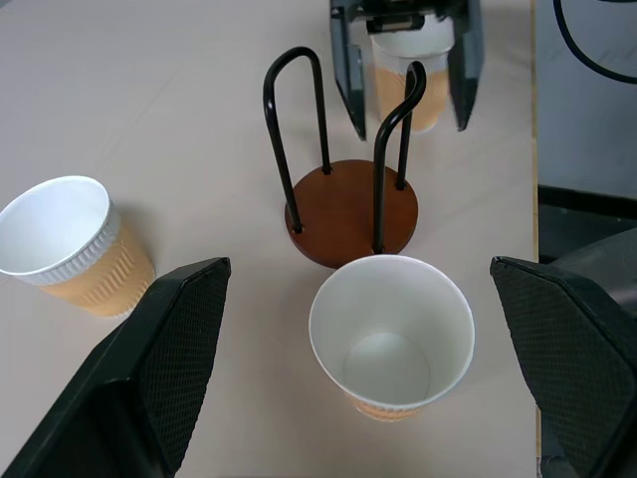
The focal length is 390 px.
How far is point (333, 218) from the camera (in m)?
0.307
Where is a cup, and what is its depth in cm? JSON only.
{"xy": [47, 226], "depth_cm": 25.3}
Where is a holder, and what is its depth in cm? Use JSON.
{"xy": [345, 198], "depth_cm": 31.6}
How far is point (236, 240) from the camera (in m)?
0.315
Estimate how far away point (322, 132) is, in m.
0.295
